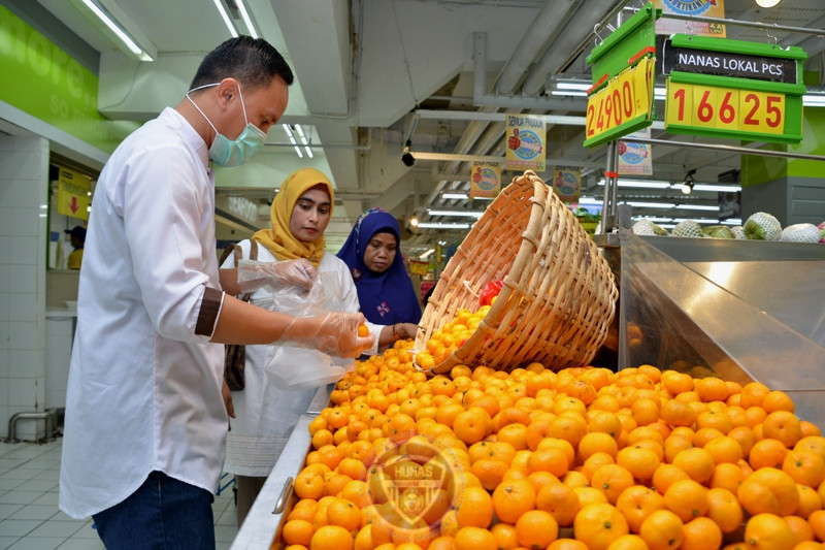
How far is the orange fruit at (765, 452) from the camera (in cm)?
107.5
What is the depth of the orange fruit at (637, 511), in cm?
91.8
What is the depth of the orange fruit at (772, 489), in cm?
91.4
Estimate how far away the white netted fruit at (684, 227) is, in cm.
279.3
